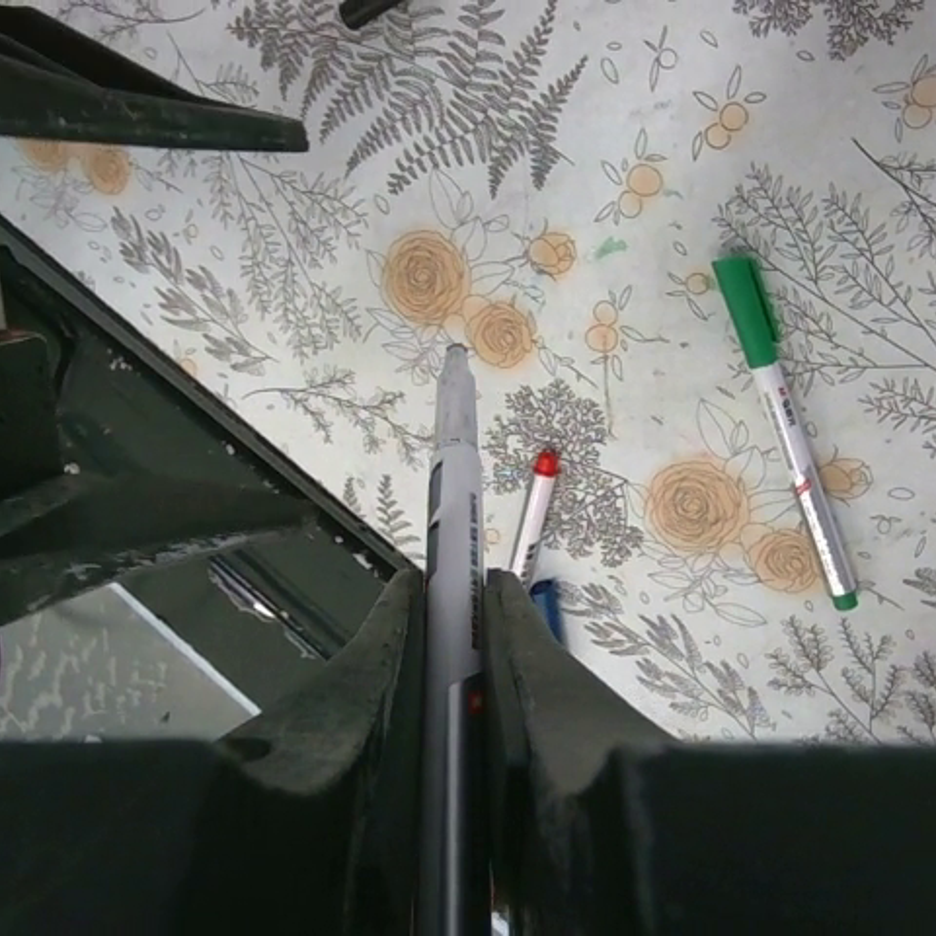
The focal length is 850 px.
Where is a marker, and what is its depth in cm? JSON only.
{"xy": [736, 268], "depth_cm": 30.1}
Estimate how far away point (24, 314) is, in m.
0.443
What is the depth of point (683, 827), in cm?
3.2
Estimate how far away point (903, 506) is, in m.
0.310
